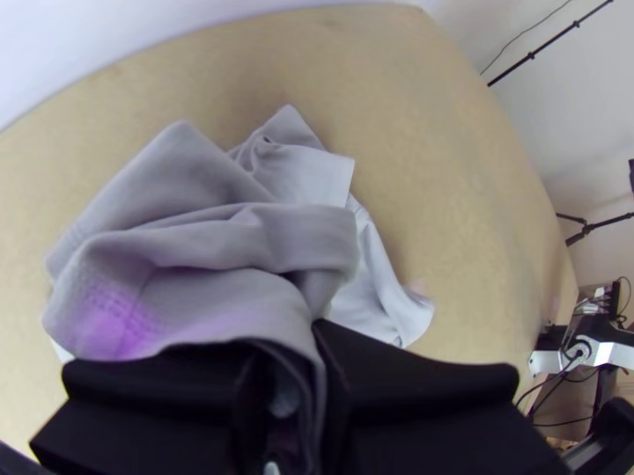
Operator: Would pixel (x=432, y=188) be more than 16 cm from the camera in this shot?
Robot: yes
Operator: In this picture, how far from the camera is pixel (x=490, y=356) in centimeters?
Robot: 35.3 cm
Operator: Of pixel (x=327, y=98) and pixel (x=469, y=225), which is a longer way from the camera?
Robot: pixel (x=469, y=225)
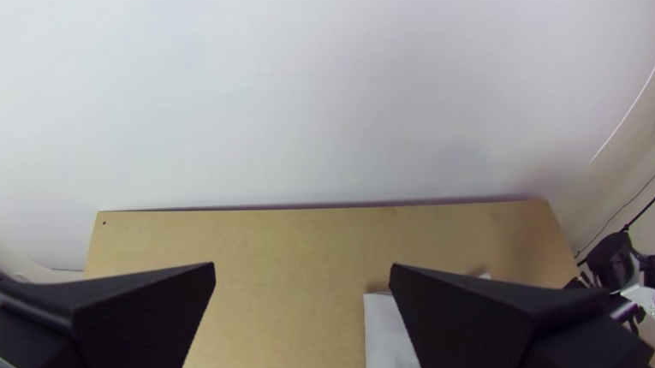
Operator: Would pixel (x=491, y=32) be more than 20 cm from the camera in this shot?
Robot: yes
Operator: In this picture, how far from the camera is pixel (x=126, y=74) in centimeters?
Robot: 28.1 cm
Operator: Of pixel (x=190, y=99) and pixel (x=225, y=170), which is a longer way from the camera?
Robot: pixel (x=225, y=170)
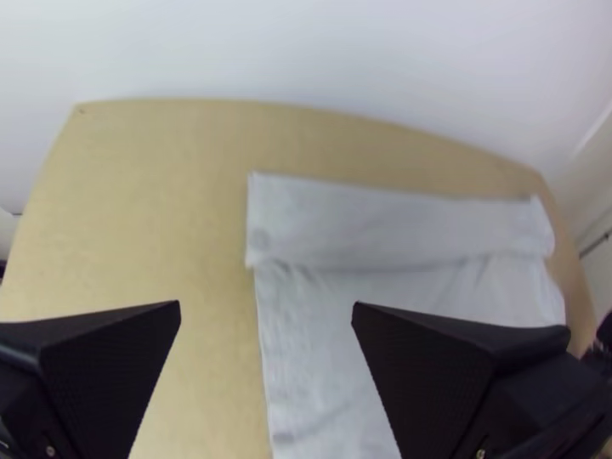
Operator: Would pixel (x=336, y=47) be more than 24 cm from the camera in this shot?
Robot: yes
Operator: In this picture, how far from the camera is pixel (x=446, y=76) in centimeters?
Robot: 46.3 cm
Operator: Of pixel (x=510, y=251) and pixel (x=166, y=275), which is a longer way from the camera?
Robot: pixel (x=510, y=251)
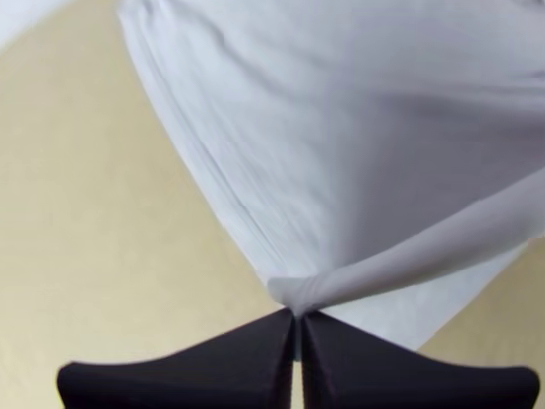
Operator: Would pixel (x=233, y=293) be more than 50 cm from the camera in this shot?
Robot: no
Operator: In this picture, how far from the camera is pixel (x=190, y=120) in centimeters?
Robot: 25.9 cm
